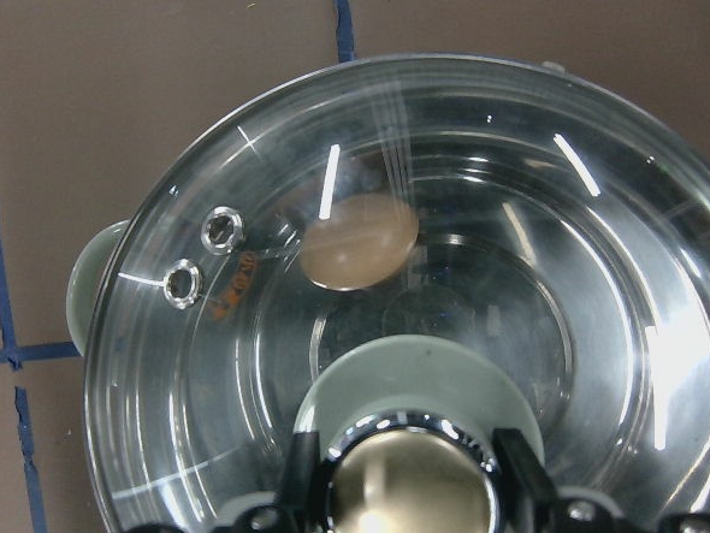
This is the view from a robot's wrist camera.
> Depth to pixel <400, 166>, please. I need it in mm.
235 mm.
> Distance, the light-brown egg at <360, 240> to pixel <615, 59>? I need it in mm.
178 mm.
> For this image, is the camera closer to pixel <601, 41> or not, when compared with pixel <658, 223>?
No.
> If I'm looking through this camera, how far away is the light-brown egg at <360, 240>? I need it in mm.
268 mm.
